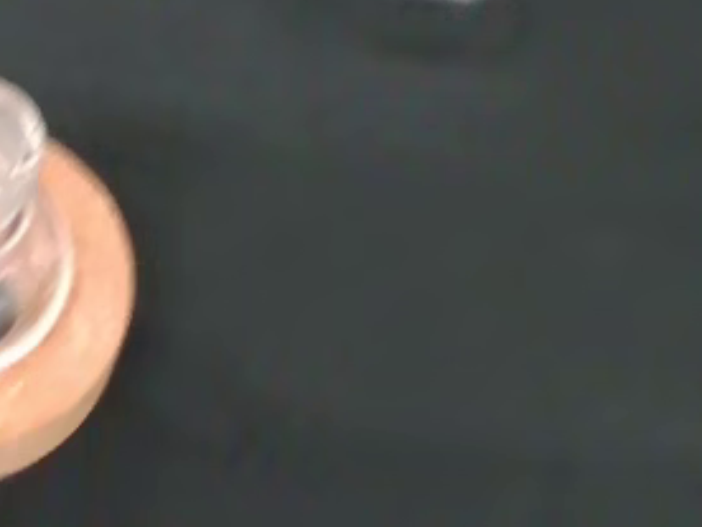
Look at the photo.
- I need to know which of the spot at (x=680, y=263) and the spot at (x=130, y=474) is farther from the camera.
- the spot at (x=680, y=263)
- Estimate depth: the spot at (x=237, y=362).
- 0.369 m
- From this vantage point, how far off is the spot at (x=179, y=332)?
- 0.368 m
- Give an estimate of the distance between the spot at (x=179, y=332) and the spot at (x=680, y=263).
- 0.135 m
- What depth would a depth sensor at the camera report for the spot at (x=49, y=136)?
- 0.379 m
- What's the distance to the spot at (x=230, y=110) from the camera position?
- 0.396 m
- Estimate the distance between the camera and the spot at (x=665, y=512).
- 0.385 m
